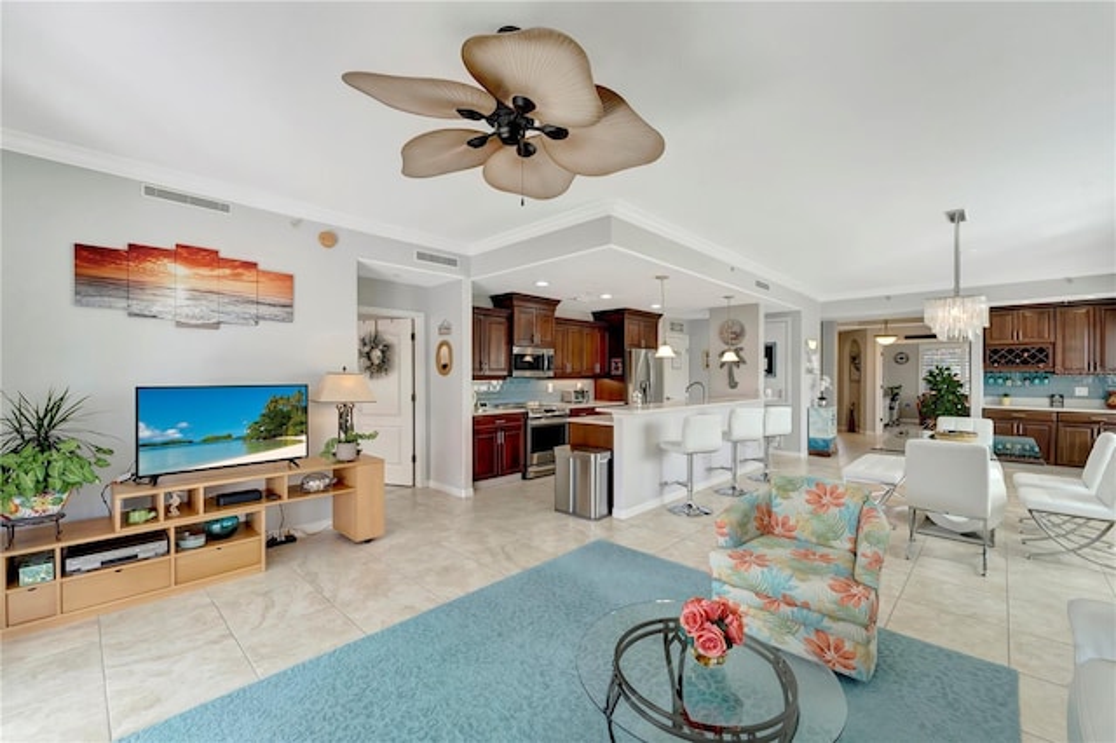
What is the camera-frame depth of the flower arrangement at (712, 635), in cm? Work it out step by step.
Edges: (711, 598), (711, 666)
True span across the line of sight ≈ 22.5 cm
Span in the image = 666 − 598 = 68 px
Focal length ≈ 470 px
Distance from the camera = focal length × true span ÷ span in the image = 470 × 22.5 ÷ 68 = 155.5 cm
